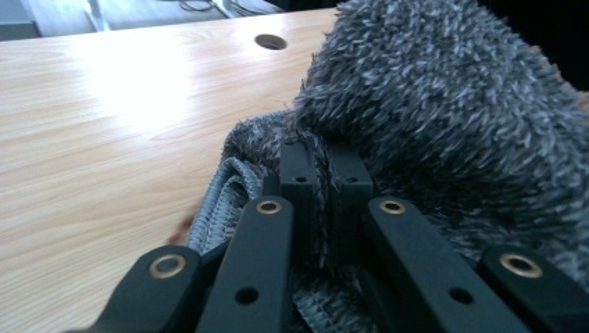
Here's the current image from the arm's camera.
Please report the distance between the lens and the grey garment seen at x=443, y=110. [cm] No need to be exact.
9 cm
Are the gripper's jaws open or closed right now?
Nearly closed, pinching fabric
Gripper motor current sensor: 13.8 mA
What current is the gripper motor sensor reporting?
13.8 mA
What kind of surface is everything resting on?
A light wooden tabletop
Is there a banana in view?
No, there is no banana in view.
